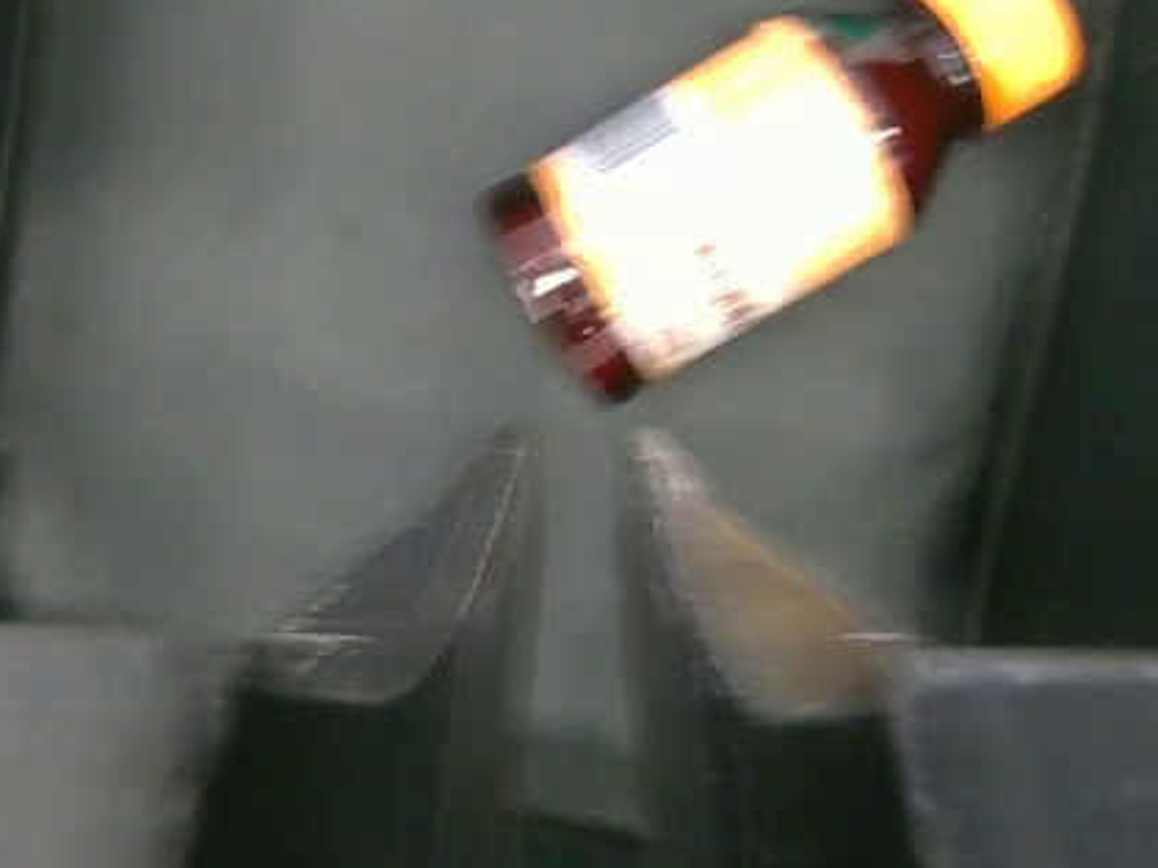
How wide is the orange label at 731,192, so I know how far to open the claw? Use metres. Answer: 0.051 m.
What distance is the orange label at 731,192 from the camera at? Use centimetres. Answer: 17.1 cm.
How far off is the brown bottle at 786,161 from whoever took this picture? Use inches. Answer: 6.7 in.
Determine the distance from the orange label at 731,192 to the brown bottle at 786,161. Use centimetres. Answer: 1.0 cm.
